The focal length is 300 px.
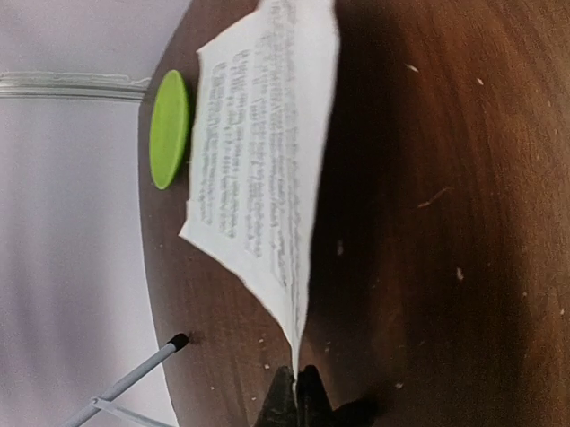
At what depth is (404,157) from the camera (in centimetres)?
12.2

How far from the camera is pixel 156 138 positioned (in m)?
0.397

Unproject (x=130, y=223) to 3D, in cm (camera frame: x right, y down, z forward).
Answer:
(-32.8, 2.0, 58.6)

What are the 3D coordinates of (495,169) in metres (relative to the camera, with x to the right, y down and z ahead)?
(0.076, -0.017, 0.091)

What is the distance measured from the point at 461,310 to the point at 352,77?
0.120 metres

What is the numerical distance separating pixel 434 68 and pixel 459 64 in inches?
0.46

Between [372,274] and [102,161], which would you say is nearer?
[372,274]

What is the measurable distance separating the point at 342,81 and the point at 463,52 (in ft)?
0.218

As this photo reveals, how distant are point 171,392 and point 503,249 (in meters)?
0.634

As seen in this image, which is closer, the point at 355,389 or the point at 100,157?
the point at 355,389

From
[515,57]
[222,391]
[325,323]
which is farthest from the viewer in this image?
[222,391]

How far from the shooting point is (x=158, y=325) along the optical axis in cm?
50.6

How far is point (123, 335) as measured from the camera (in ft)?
1.731

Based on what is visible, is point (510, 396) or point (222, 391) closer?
point (510, 396)

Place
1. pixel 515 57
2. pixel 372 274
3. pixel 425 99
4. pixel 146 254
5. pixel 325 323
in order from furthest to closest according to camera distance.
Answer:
pixel 146 254 > pixel 325 323 > pixel 372 274 > pixel 425 99 > pixel 515 57

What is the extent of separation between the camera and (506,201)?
88mm

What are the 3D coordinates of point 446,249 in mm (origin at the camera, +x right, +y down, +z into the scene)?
(64, 14, 107)

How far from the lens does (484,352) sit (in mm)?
92

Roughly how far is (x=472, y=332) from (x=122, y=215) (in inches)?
25.16

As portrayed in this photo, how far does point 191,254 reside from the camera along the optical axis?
32.8 cm

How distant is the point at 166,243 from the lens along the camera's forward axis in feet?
1.348

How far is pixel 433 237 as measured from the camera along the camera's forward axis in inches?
4.41

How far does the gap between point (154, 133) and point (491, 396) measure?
0.454 meters
